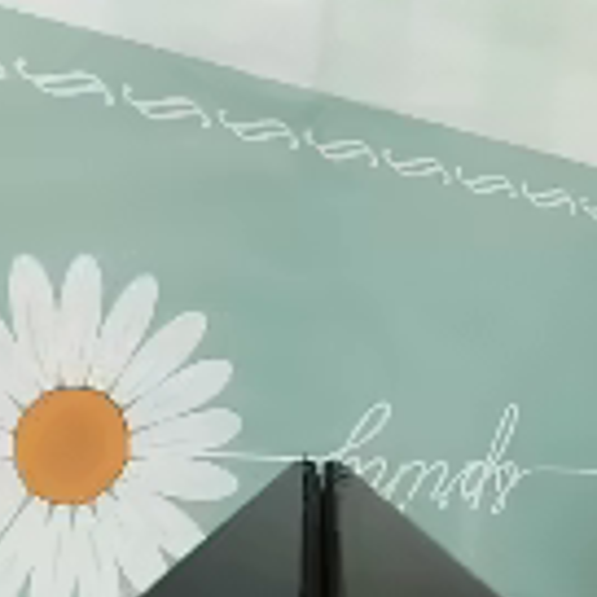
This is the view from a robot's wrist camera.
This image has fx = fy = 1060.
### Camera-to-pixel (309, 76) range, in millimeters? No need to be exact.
381

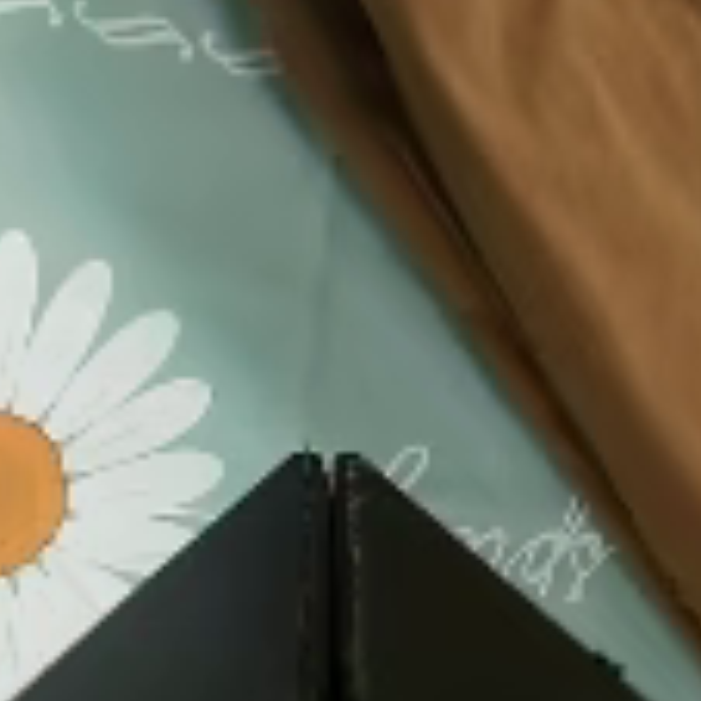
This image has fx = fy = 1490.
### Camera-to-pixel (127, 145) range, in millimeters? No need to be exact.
354

